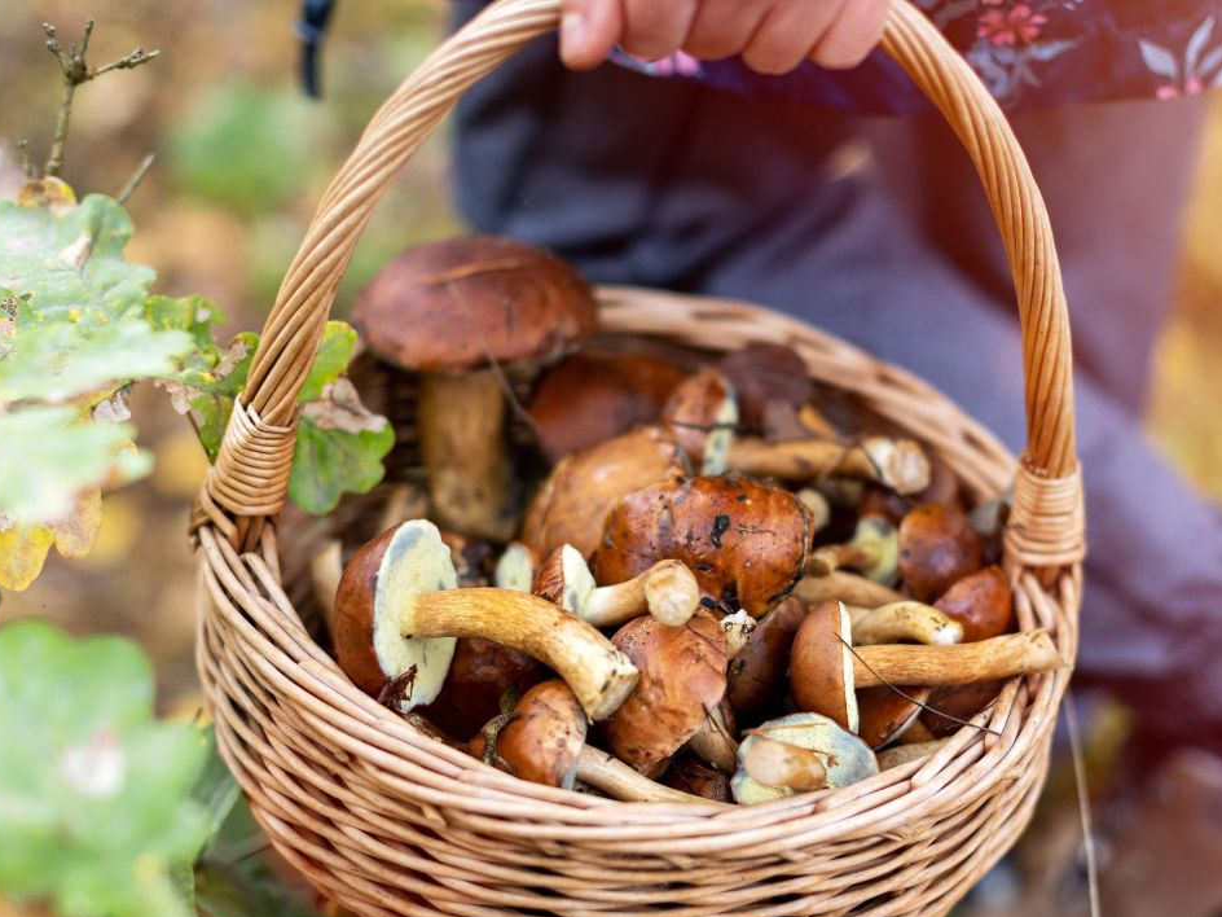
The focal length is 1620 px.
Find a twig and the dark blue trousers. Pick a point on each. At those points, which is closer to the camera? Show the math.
Twig: at (78, 79), depth ≈ 57.0 cm
Dark blue trousers: at (921, 308), depth ≈ 81.6 cm
Compare the depths: 57.0 < 81.6
Closer to the camera: twig
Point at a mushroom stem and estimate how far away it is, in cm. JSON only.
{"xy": [532, 637], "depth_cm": 54.6}
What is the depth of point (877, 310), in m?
0.816
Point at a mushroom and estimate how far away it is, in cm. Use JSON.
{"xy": [462, 355], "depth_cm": 63.3}
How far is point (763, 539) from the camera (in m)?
0.571
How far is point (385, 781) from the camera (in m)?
0.503
